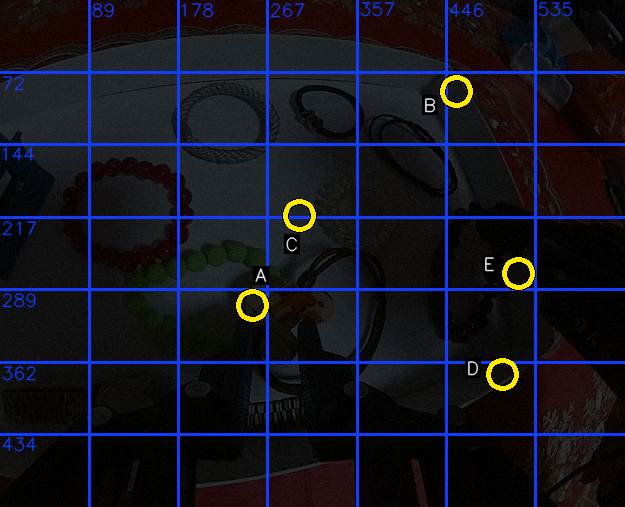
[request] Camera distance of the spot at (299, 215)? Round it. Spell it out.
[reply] Six inches
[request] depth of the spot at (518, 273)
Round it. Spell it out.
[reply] Seven inches
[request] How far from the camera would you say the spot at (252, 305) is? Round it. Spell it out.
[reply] Five inches
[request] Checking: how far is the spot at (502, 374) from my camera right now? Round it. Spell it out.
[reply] Six inches
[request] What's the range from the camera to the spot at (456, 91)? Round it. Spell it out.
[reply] Eight inches
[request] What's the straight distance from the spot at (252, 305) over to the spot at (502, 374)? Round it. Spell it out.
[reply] Five inches
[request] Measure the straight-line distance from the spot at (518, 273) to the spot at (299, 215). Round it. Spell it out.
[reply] Six inches
